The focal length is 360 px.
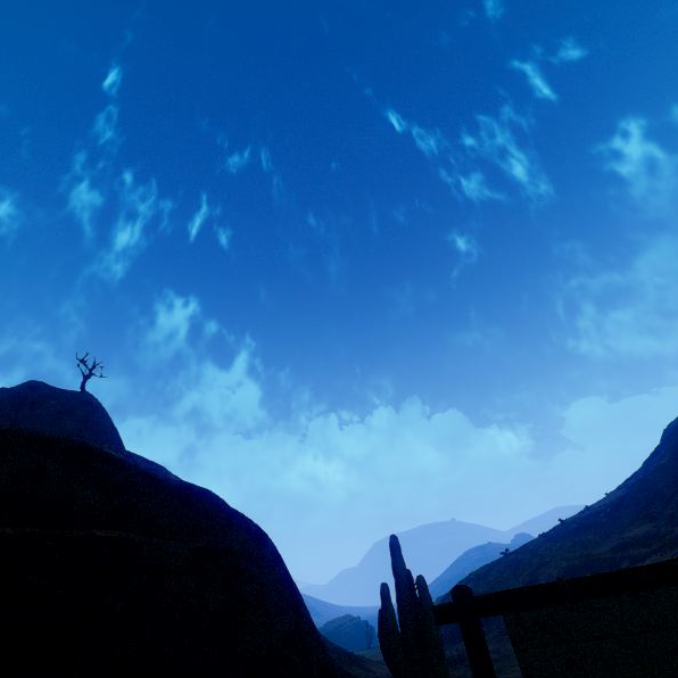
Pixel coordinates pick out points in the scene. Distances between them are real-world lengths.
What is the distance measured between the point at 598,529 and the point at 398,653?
33.0 meters

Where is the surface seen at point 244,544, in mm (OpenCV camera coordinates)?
(-2110, 4584, 8157)

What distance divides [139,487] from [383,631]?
745cm

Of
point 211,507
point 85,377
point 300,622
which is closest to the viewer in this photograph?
point 300,622

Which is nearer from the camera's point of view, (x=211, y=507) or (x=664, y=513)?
(x=211, y=507)

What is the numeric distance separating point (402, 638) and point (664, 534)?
21.2m

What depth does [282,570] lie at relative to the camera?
8.37 metres

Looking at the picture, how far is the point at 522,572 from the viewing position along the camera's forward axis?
30.9 meters

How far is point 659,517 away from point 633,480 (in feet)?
55.0

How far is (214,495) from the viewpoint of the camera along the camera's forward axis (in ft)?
32.2

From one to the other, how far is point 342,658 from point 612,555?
695 inches

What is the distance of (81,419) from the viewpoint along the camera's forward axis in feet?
88.7

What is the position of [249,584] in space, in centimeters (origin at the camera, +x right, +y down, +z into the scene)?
(-175, 484, 722)

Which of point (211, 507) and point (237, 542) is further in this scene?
point (211, 507)

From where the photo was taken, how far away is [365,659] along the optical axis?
22729 millimetres

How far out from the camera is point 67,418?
26271 millimetres

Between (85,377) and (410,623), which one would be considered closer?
(410,623)

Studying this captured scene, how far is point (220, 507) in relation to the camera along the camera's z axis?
9.23m

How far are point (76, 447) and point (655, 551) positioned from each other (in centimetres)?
2789

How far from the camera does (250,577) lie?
7.40 m

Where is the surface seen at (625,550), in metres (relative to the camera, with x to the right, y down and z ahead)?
(18.65, 13.79, 23.33)

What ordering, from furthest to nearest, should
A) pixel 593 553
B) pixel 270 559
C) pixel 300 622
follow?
pixel 593 553 → pixel 270 559 → pixel 300 622

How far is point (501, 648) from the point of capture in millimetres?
21161
